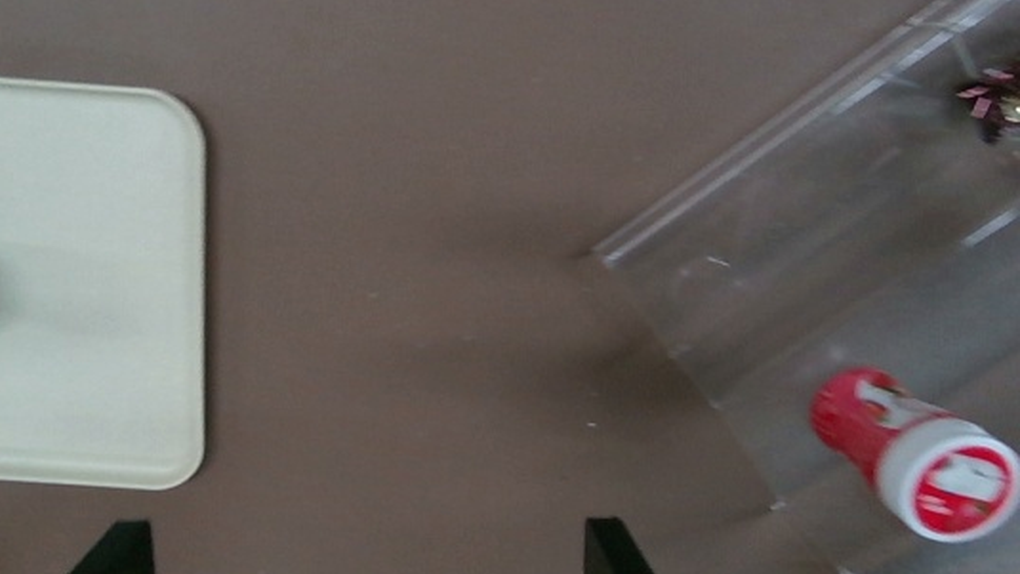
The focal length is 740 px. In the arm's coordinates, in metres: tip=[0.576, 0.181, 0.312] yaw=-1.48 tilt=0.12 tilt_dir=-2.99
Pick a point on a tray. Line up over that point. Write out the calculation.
Tray: pixel (86, 386)
Going straight down, the gripper lands at: (401, 230)
Gap right in the image ≈ -0.213 m
Gap up in the image ≈ -0.101 m
Image right, in the arm's axes = (cos(yaw), sin(yaw)) = (cos(-1.48), sin(-1.48)) = (0.091, -0.996)
Image up, in the arm's axes = (-sin(yaw), cos(yaw)) = (0.996, 0.091)
Move = gap right × image right + gap up × image up = -0.213 × (0.091, -0.996) + (-0.101) × (0.996, 0.091) = (-0.120, 0.203) m
Goal = tip + move = (0.576, 0.181) + (-0.120, 0.203) = (0.456, 0.384) m
Distance to move = √((-0.120)² + 0.203²) = 0.236 m
Lined up already (within 0.02 m)? 0.236 ≥ 0.02, so no
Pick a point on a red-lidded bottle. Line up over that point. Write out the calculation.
Red-lidded bottle: pixel (914, 460)
Going straight down, the gripper lands at: (401, 230)
Gap right in the image ≈ 0.231 m
Gap up in the image ≈ -0.076 m
Image right, in the arm's axes = (cos(yaw), sin(yaw)) = (cos(-1.48), sin(-1.48)) = (0.091, -0.996)
Image up, in the arm's axes = (-sin(yaw), cos(yaw)) = (0.996, 0.091)
Move = gap right × image right + gap up × image up = 0.231 × (0.091, -0.996) + (-0.076) × (0.996, 0.091) = (-0.055, -0.237) m
Goal = tip + move = (0.576, 0.181) + (-0.055, -0.237) = (0.521, -0.056) m
Distance to move = √((-0.055)² + (-0.237)²) = 0.243 m
Lined up already (within 0.02 m)? 0.243 ≥ 0.02, so no
